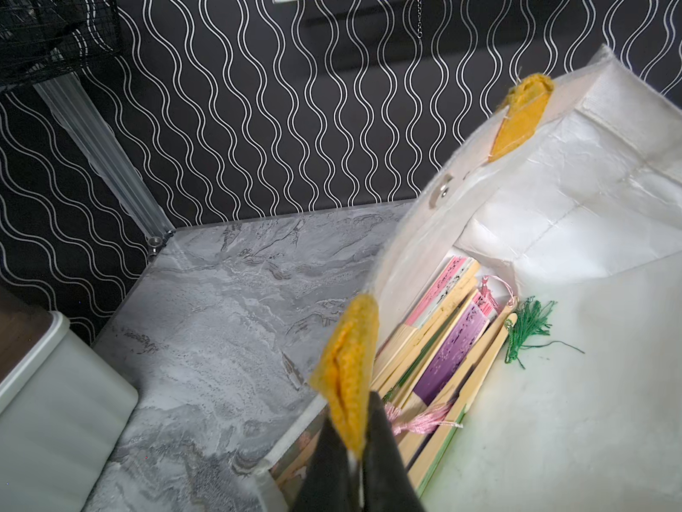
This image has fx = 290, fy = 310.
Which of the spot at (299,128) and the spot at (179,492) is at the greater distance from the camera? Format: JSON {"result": "spot at (299,128)"}
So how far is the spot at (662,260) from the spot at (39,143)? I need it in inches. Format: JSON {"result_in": 28.7}
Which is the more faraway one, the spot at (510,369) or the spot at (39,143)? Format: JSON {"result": "spot at (39,143)"}
